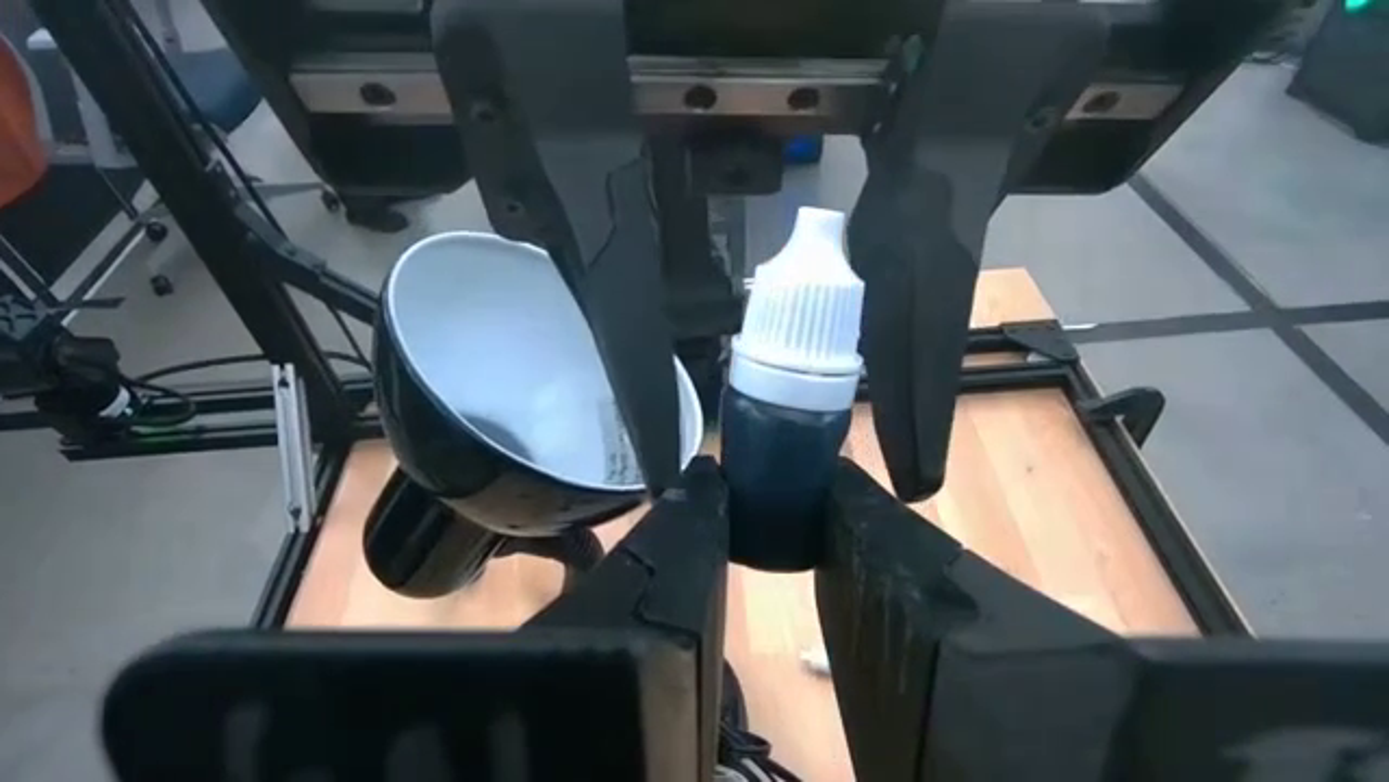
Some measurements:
The white cap is roughly 1.5 cm across.
Along the camera's viewing axis, the white cap is 9.3 cm out.
